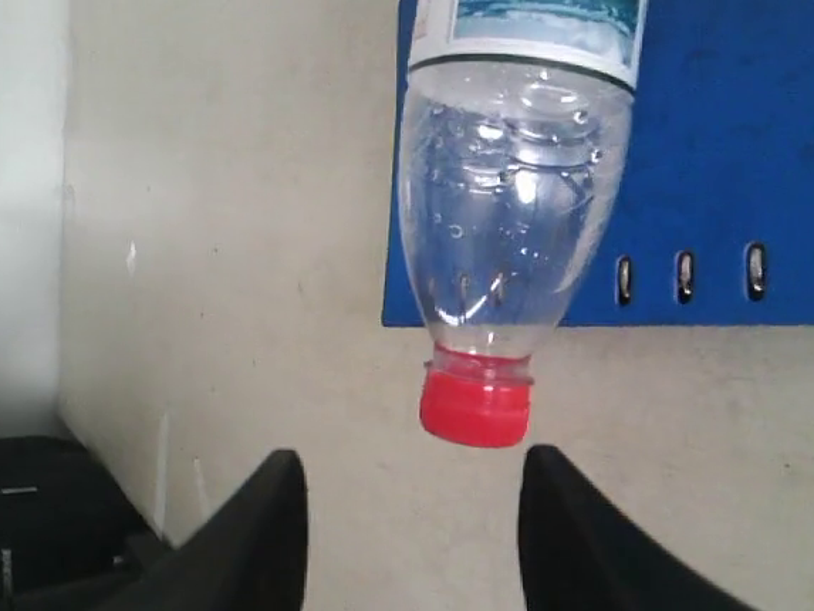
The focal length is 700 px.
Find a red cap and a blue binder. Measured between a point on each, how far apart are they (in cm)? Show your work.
Red cap: pixel (476, 412), depth ≈ 17.9 cm
Blue binder: pixel (747, 148), depth ≈ 18.7 cm
Difference across the image ≈ 10.0 cm
Depth difference = 18.7 - 17.9 = 0.8 cm
Straight-line distance = √(difference across the image² + depth difference²) = √(10.0² + 0.8²) = 10.0 cm
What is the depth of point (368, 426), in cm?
34.6
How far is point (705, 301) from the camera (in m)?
0.190
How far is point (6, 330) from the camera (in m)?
0.860
